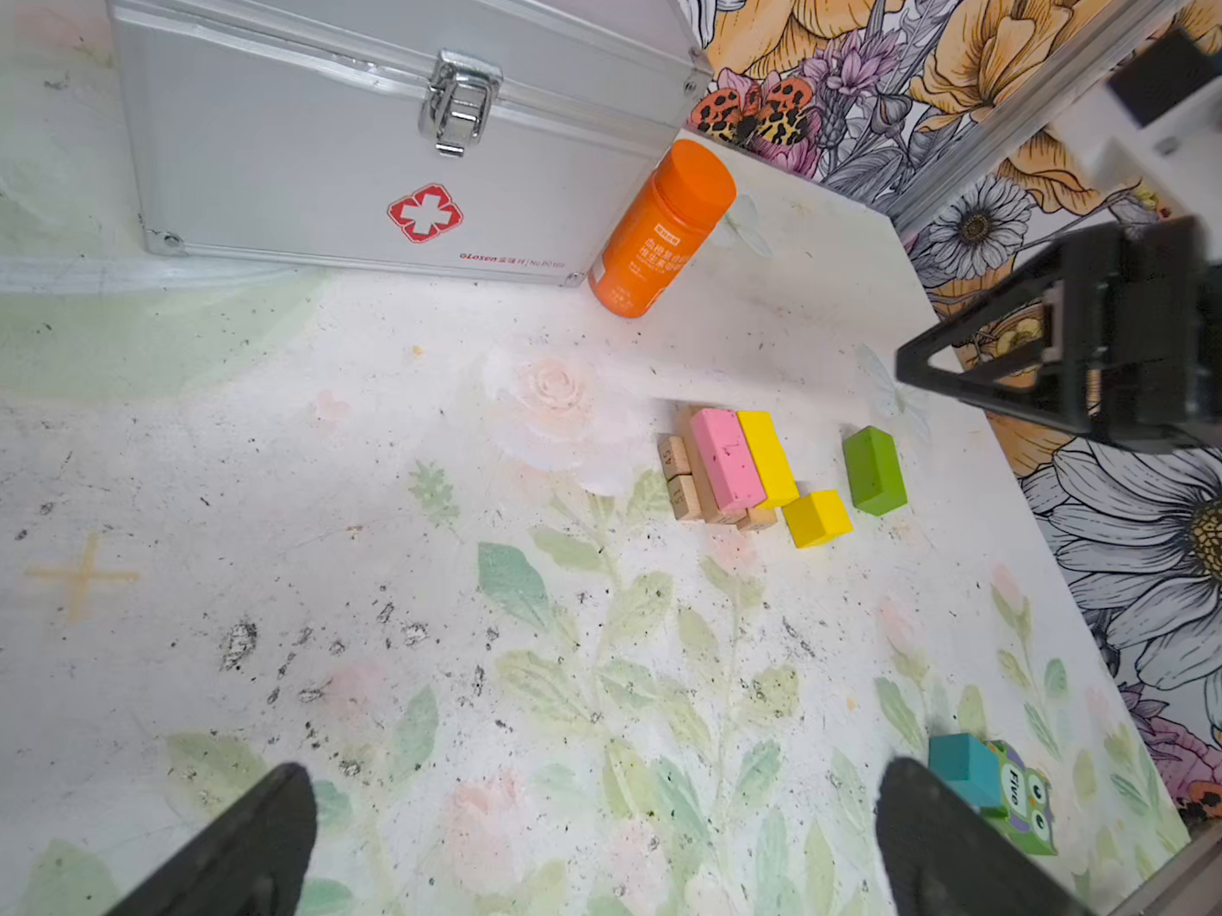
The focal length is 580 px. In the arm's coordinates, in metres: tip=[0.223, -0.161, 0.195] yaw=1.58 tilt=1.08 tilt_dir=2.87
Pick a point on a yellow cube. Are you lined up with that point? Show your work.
Yellow cube: pixel (772, 467)
Spot straight below the gripper: (376, 829)
Error right in the picture ≈ 0.204 m
Error up in the picture ≈ 0.191 m
Picture right, in the arm's axes = (cos(yaw), sin(yaw)) = (cos(1.58), sin(1.58)) = (-0.009, 1.000)
Picture up, in the arm's axes = (-sin(yaw), cos(yaw)) = (-1.000, -0.009)
Move = error right × picture right + error up × picture up = 0.204 × (-0.009, 1.000) + 0.191 × (-1.000, -0.009) = (-0.193, 0.202) m
Target = tip + move = (0.223, -0.161) + (-0.193, 0.202) = (0.030, 0.041) m
Length of the move = √((-0.193)² + 0.202²) = 0.279 m
Lined up (within 0.02 m)? 0.279 ≥ 0.02, so no
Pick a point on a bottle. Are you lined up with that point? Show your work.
Bottle: pixel (686, 194)
Spot straight below the gripper: (376, 829)
Error right in the picture ≈ 0.103 m
Error up in the picture ≈ 0.311 m
Picture right, in the arm's axes = (cos(yaw), sin(yaw)) = (cos(1.58), sin(1.58)) = (-0.009, 1.000)
Picture up, in the arm's axes = (-sin(yaw), cos(yaw)) = (-1.000, -0.009)
Move = error right × picture right + error up × picture up = 0.103 × (-0.009, 1.000) + 0.311 × (-1.000, -0.009) = (-0.312, 0.100) m
Target = tip + move = (0.223, -0.161) + (-0.312, 0.100) = (-0.089, -0.061) m
Length of the move = √((-0.312)² + 0.100²) = 0.328 m
Lined up (within 0.02 m)? 0.328 ≥ 0.02, so no
